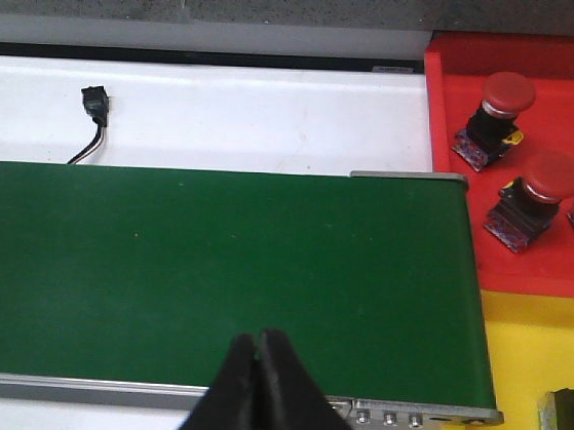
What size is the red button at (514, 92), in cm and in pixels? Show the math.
Physical size ≈ 3.6 cm
Edges: (483, 92), (535, 92)
Size in pixels = 535 − 483 = 52 px
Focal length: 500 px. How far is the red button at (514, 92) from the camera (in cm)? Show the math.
Depth = focal length × physical size ÷ size in pixels = 500 × 3.6 ÷ 52 = 34.6 cm
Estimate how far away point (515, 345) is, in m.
0.350
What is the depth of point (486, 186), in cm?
41.3
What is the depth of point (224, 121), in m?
0.461
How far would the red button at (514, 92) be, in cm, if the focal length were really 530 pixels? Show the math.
Depth = focal length × physical size ÷ size in pixels = 530 × 3.6 ÷ 52 = 36.7 cm
